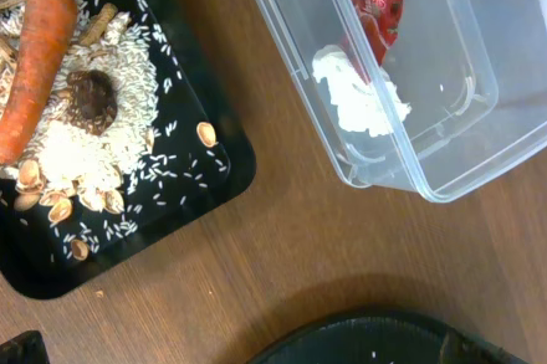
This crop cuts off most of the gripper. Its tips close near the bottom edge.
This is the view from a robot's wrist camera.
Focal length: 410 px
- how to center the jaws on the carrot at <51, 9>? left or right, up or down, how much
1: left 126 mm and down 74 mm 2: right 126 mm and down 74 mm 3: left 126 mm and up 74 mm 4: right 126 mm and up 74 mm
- 3
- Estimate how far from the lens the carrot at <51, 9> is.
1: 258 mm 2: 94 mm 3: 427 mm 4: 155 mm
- 1
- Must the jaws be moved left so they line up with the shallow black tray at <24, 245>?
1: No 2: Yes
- 2
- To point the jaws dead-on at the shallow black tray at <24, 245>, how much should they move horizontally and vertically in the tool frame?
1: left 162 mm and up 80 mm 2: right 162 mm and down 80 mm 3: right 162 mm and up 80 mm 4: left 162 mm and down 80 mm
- 4
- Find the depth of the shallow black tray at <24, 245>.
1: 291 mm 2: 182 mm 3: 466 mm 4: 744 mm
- 1
